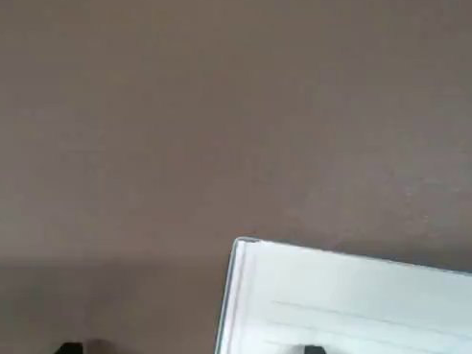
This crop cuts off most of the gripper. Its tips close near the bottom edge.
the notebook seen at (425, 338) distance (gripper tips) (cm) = 9.0
